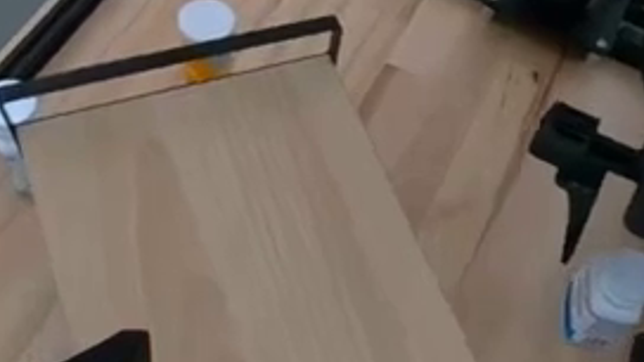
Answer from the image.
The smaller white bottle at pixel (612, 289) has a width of 6 centimeters.
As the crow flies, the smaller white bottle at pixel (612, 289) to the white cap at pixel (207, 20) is 36 centimeters.
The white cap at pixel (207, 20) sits 60 centimeters from the camera.
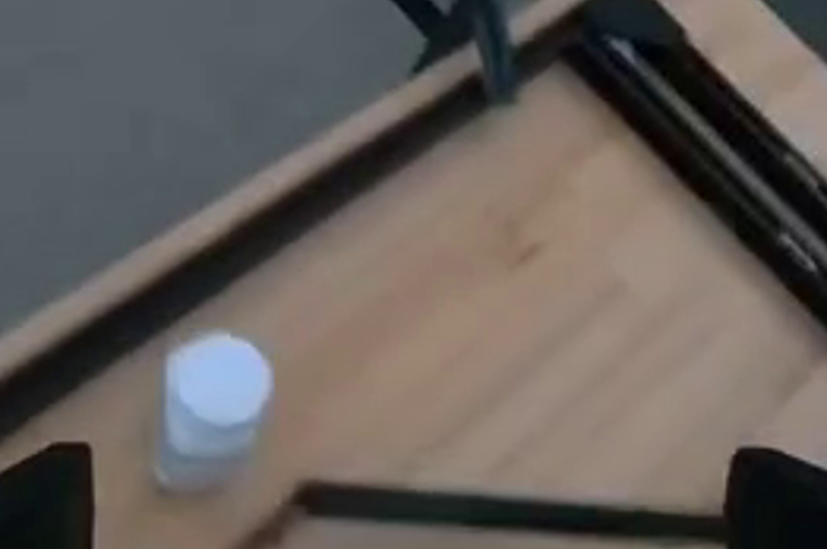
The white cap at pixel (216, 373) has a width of 4 centimeters.
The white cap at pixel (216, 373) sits 41 centimeters from the camera.
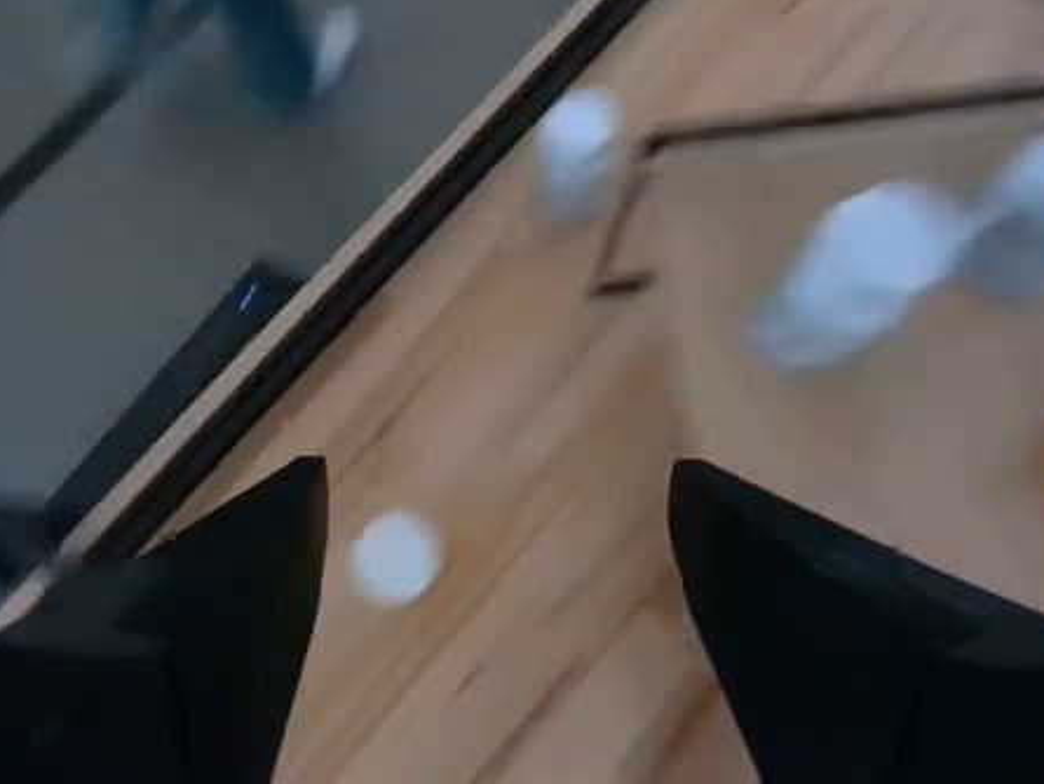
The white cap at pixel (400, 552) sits 39 centimeters from the camera.
